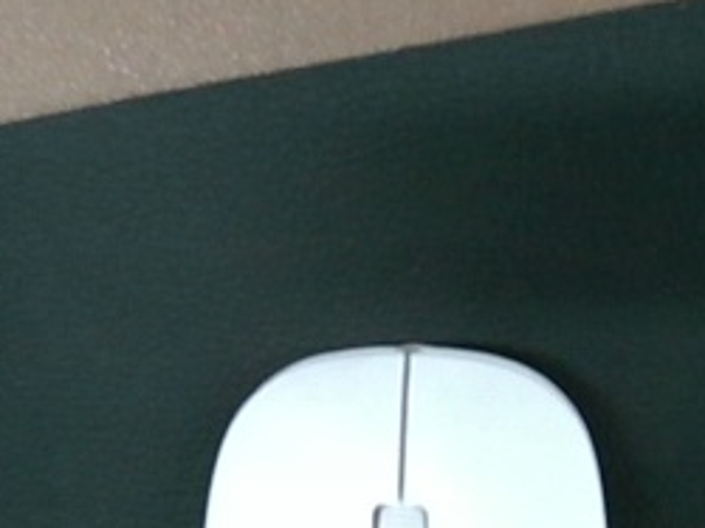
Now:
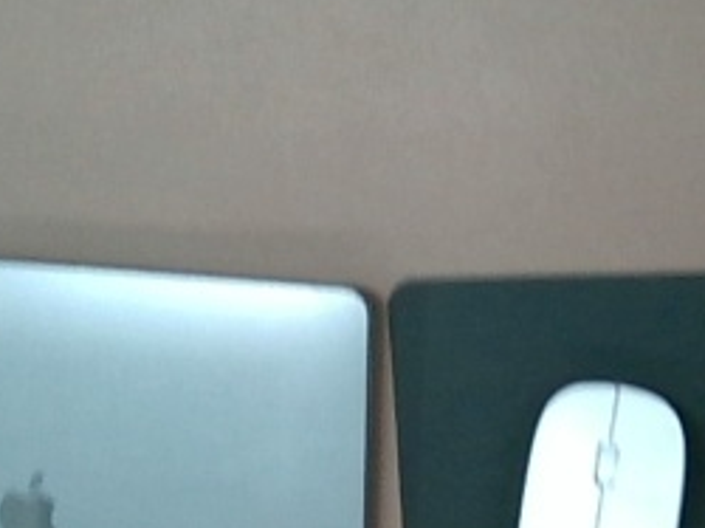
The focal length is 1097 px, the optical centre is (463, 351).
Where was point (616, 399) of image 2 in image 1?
[406, 386]
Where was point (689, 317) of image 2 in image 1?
[571, 149]
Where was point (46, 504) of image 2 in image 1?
out of view
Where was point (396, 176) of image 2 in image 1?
out of view
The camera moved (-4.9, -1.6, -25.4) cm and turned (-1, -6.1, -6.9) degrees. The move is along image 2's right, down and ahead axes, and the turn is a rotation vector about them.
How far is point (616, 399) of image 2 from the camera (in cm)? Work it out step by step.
Same point in image 1: (406, 386)
Lens distortion: small
Corrected for the turn = (406, 386) rotated by (1, 6.1, 6.9) degrees = (520, 367)
Disparity in x = 520 - 616 = -96 px
Pixels from centre = 520 - 463 = 57 px
Depth = (focal length × move right - pixels from centre × move ahead) / disparity = (1097 × (-4.9) - 57 × (-25.4)) / (-96) = (-5375.3 - (-1447.8)) / (-96) = -3927.5 / (-96) = 40.9 cm
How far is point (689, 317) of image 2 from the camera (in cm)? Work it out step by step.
Same point in image 1: (571, 149)
Lens distortion: small
Corrected for the turn = (571, 149) rotated by (1, 6.1, 6.9) degrees = (716, 147)
Disparity in y = 147 - 317 = -170 px
Pixels from centre = 147 - 351 = -204 px
Depth = (focal length × move down - pixels from centre × move ahead) / disparity = (1097 × (-1.6) - (-204) × (-25.4)) / (-170) = (-1755.2 - 5181.6) / (-170) = -6936.8 / (-170) = 40.8 cm
